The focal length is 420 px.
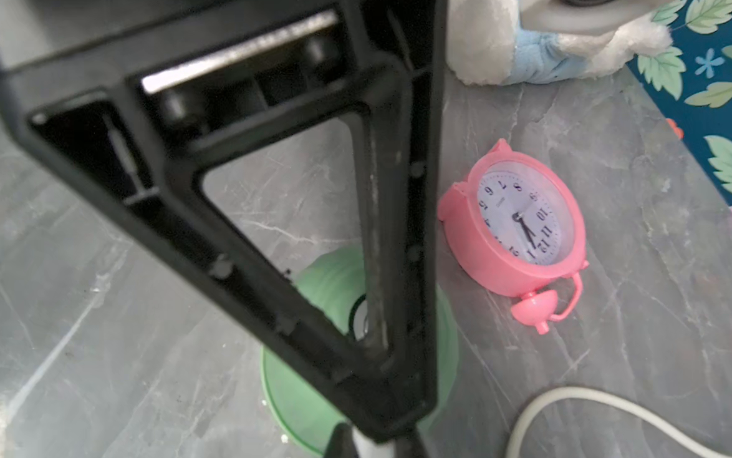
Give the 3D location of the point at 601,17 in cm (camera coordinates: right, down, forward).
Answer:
(5.5, -4.7, 9.7)

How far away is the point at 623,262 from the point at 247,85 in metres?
0.421

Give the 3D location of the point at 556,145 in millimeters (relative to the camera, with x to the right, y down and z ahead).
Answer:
(197, -82, 433)

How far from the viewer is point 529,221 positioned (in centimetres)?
33.0

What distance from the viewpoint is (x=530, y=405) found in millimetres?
300

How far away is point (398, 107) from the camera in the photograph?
0.064 metres

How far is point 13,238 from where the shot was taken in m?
0.247

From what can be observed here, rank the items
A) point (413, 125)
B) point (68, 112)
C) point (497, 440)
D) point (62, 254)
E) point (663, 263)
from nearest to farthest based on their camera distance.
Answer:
point (68, 112)
point (413, 125)
point (62, 254)
point (497, 440)
point (663, 263)

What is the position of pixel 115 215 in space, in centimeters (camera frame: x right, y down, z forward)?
(-3.5, -0.2, 5.8)

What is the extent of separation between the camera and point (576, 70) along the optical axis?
0.418 metres

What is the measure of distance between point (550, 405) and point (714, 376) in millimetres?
173

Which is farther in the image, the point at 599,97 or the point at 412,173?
the point at 599,97

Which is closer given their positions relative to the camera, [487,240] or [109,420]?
[109,420]

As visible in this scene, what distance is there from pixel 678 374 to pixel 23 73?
1.465 feet

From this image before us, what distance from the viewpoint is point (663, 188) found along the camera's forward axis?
45.5cm

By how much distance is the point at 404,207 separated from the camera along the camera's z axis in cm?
7.4

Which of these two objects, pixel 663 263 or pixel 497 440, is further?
pixel 663 263

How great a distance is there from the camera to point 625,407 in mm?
323

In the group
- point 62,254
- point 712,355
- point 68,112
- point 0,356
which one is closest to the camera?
point 68,112

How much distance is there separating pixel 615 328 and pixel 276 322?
1.187 ft

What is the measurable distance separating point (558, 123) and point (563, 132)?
0.039 ft

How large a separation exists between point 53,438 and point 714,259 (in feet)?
1.837

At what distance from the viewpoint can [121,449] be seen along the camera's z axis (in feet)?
0.735
